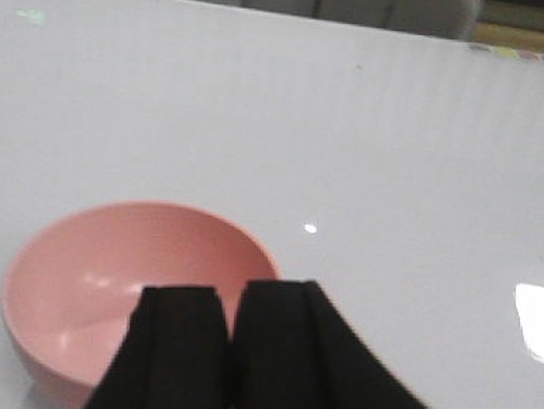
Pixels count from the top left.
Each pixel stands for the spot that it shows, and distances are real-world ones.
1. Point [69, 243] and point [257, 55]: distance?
approx. 412 mm
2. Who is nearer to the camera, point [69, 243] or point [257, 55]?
point [69, 243]
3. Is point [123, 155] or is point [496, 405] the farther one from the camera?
point [123, 155]
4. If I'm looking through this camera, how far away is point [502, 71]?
approx. 786 mm
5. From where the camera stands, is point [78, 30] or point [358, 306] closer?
point [358, 306]
